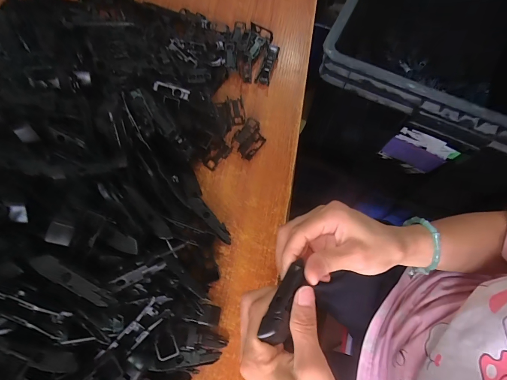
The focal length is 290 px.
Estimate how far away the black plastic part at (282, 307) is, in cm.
21.8
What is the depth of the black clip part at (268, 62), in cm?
39.3
